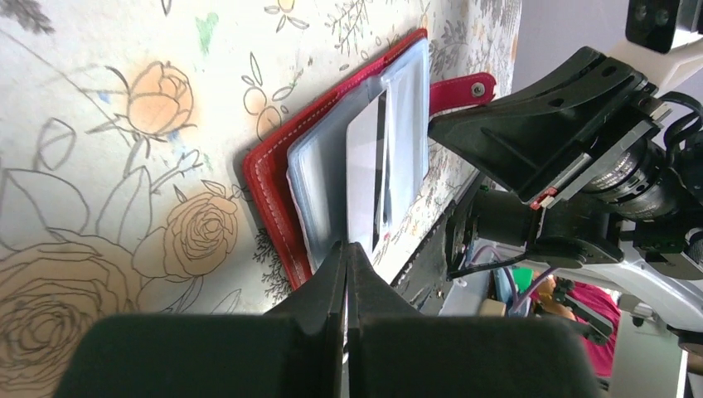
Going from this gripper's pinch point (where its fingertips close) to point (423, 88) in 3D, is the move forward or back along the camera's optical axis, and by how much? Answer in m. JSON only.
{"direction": "forward", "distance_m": 0.057}

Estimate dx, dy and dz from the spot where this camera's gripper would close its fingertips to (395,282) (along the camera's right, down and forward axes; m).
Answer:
(0.034, 0.041, 0.118)

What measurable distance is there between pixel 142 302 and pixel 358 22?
138 mm

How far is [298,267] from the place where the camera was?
140mm

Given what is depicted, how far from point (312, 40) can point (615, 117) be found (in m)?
0.202

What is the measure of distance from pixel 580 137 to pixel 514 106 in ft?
0.152

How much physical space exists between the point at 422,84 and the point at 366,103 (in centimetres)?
6.5

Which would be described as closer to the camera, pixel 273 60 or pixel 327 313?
pixel 327 313

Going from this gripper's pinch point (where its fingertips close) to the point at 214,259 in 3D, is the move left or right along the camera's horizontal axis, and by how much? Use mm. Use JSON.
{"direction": "left", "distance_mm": 42}

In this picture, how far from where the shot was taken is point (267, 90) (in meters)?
0.119

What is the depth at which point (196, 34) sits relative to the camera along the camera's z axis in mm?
93

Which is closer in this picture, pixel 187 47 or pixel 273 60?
pixel 187 47

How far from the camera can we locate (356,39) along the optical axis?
0.523ft

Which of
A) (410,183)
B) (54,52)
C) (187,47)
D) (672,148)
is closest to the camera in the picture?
(54,52)

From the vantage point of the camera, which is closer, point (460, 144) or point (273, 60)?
point (273, 60)

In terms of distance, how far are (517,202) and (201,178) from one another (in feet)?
1.233

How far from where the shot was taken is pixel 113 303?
0.087 meters

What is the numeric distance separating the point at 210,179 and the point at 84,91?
38mm

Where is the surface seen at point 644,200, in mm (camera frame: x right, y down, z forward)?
(218, -2, 263)

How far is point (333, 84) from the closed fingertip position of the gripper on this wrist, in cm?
6.9

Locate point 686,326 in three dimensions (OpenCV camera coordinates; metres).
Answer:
(0.401, 0.149, 0.425)

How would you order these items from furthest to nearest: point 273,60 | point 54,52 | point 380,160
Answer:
1. point 380,160
2. point 273,60
3. point 54,52

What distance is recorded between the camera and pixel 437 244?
0.343 meters

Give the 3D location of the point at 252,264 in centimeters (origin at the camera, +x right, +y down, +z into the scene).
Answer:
(-3.6, 2.2, 12.8)

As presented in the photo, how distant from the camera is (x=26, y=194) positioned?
69mm

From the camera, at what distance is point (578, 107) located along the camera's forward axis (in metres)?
0.223

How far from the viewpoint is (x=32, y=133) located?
6.8cm
